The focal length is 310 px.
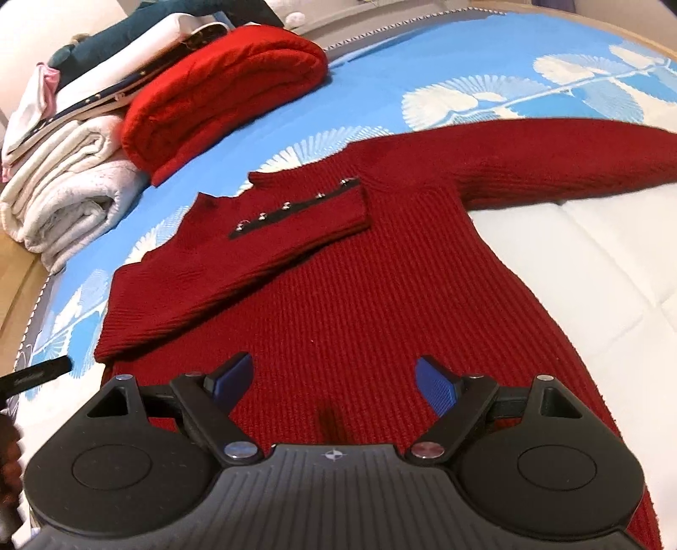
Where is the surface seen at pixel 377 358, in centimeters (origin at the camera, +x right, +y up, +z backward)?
(3.0, -5.3, -22.4)

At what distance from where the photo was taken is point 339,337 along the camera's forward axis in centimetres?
24.7

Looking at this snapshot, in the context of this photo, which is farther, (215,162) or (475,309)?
(215,162)

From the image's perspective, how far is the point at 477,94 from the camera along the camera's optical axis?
1.363 feet

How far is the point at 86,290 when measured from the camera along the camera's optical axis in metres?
0.593

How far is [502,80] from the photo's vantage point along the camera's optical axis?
422 mm

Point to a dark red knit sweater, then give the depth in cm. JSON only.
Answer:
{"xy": [360, 296], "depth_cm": 26.2}

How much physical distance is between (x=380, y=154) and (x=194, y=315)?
286 mm

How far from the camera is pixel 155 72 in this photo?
2.064ft

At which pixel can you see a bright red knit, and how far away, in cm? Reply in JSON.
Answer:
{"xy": [220, 93], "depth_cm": 64.3}

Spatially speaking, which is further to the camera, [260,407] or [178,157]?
[178,157]

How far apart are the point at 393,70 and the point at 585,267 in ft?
2.084

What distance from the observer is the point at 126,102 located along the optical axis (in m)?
0.662

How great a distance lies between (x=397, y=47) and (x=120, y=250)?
0.938m

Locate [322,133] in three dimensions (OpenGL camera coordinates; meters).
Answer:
(-0.023, 0.266, -0.514)

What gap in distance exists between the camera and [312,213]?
13.38 inches

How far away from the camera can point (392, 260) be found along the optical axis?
0.268 meters

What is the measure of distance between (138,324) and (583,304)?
457 mm

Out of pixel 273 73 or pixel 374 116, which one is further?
pixel 273 73
